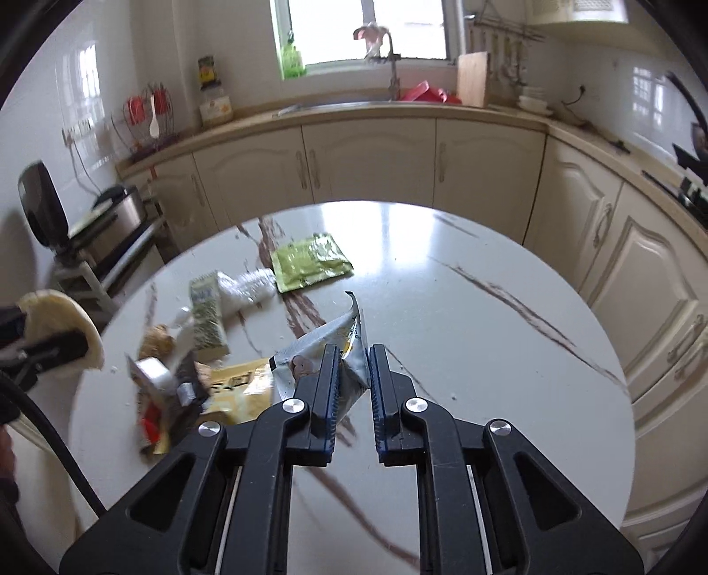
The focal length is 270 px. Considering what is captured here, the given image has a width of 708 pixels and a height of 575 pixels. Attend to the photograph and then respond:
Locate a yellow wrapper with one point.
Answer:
(239, 389)

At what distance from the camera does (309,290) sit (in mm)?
260

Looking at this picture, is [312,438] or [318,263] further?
[318,263]

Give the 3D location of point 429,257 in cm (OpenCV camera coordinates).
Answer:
(8.2, -3.2, 28.0)

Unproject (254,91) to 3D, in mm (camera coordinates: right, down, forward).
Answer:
(-486, -985, 1053)

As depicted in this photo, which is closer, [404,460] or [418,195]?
[404,460]

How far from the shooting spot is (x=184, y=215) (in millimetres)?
918

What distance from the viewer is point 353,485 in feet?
0.44

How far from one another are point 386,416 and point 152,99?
1.41 m

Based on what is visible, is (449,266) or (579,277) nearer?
(449,266)

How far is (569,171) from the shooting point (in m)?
0.60

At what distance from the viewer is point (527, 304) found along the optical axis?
0.716ft

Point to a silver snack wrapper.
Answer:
[310, 354]

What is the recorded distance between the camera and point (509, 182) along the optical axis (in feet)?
2.67

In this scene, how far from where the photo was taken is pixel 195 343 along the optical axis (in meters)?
0.21

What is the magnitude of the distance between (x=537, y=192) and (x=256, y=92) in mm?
1357

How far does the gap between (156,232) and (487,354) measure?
3.432 feet

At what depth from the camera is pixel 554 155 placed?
26.06 inches

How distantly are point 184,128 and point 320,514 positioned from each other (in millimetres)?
1512
